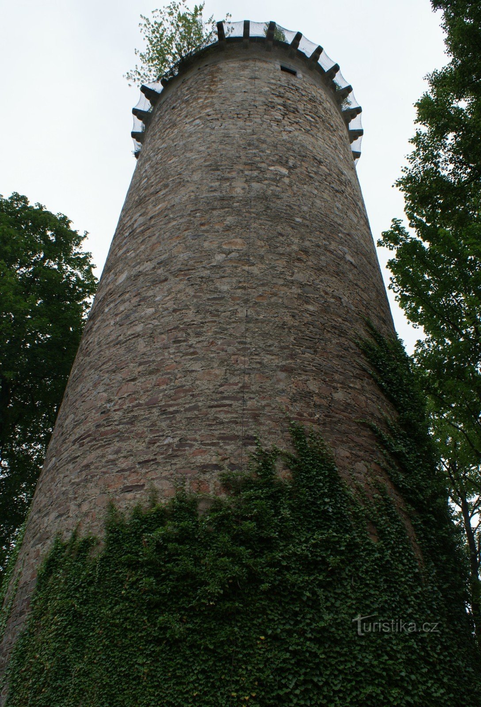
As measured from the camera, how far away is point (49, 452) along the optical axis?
227 inches

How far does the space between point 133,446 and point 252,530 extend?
1337 mm

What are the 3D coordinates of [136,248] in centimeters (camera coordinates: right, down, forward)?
(-129, -132, 657)

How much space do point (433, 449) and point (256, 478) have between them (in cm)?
209

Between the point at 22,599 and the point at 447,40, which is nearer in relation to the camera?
the point at 22,599

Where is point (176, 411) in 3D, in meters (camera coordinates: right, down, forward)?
(-0.57, 0.51, 4.63)

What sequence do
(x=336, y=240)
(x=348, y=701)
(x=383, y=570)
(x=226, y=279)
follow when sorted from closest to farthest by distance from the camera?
1. (x=348, y=701)
2. (x=383, y=570)
3. (x=226, y=279)
4. (x=336, y=240)

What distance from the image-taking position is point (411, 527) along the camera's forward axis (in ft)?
14.6

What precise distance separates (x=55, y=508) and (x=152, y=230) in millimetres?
3489

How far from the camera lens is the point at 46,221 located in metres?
12.5

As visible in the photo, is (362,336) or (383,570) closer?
(383,570)

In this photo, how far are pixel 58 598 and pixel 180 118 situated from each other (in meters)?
6.94

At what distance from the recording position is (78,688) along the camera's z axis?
11.5 ft

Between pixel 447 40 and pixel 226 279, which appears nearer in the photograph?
pixel 226 279

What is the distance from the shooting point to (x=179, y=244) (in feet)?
19.9

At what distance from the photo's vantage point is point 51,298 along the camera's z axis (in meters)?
11.9

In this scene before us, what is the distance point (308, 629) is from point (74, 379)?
3.80 m

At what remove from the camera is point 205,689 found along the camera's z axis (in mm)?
3262

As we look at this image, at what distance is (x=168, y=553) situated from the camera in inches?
152

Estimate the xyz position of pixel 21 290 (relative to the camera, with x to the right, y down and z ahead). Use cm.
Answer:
(-452, -129, 1086)

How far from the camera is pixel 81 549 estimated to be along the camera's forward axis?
4.20m

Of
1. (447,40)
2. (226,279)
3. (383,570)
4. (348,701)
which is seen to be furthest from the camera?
(447,40)

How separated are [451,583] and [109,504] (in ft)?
9.35
